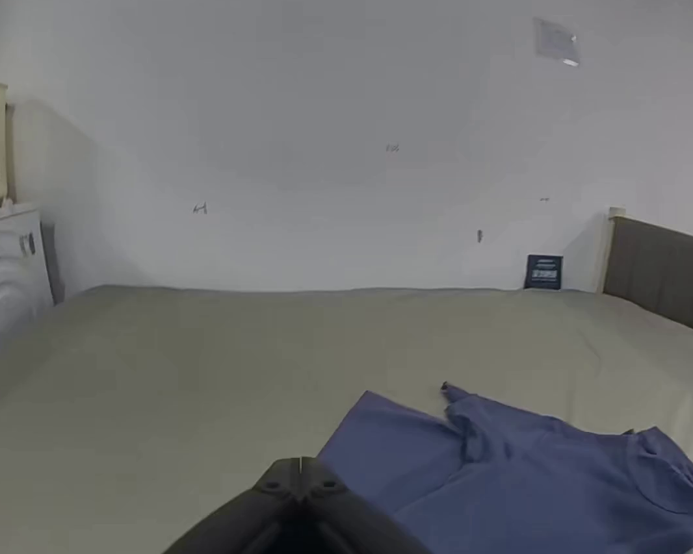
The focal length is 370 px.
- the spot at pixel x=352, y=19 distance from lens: 1.05 m
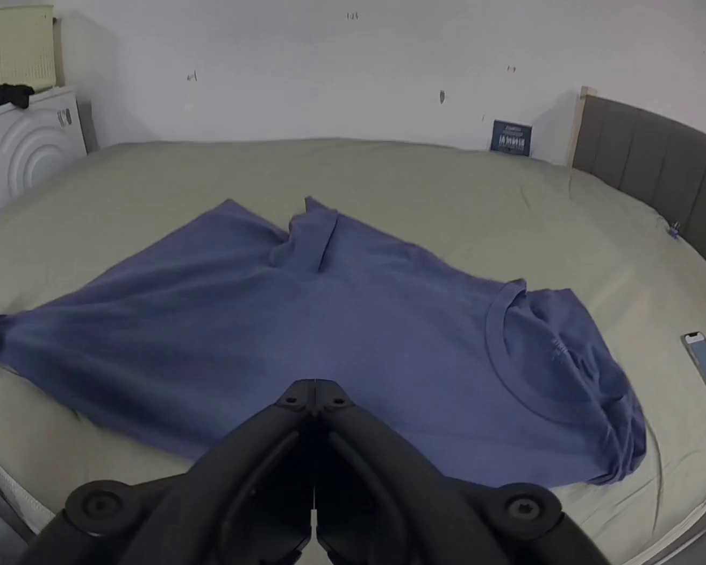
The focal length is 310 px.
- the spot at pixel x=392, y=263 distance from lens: 0.38 m
